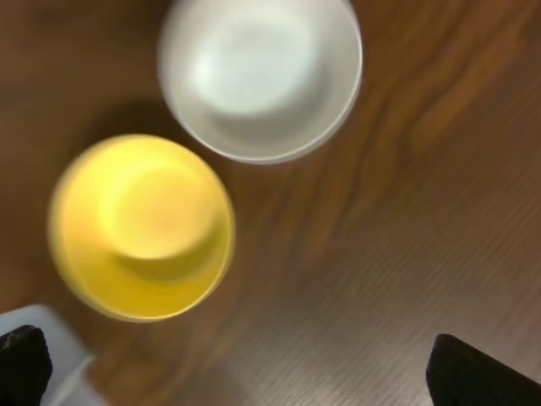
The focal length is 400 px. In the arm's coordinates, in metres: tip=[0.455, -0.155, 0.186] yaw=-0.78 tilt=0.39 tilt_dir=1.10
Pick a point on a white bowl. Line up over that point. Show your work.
White bowl: pixel (262, 55)
Where the gripper would land: (268, 252)
Offset right in the image ~ -0.005 m
Offset up in the image ~ 0.139 m
Image right, in the arm's axes = (cos(yaw), sin(yaw)) = (cos(-0.78), sin(-0.78)) = (0.711, -0.703)
Image up, in the arm's axes = (-sin(yaw), cos(yaw)) = (0.703, 0.711)
Move = offset right * image right + offset up * image up = -0.005 * (0.711, -0.703) + 0.139 * (0.703, 0.711) = (0.094, 0.102) m
Target = tip + move = (0.455, -0.155) + (0.094, 0.102) = (0.549, -0.053) m
Length of the move = sqrt(0.094**2 + 0.102**2) = 0.139 m
Lined up to begin with (within 0.02 m)? 0.139 >= 0.02, so no
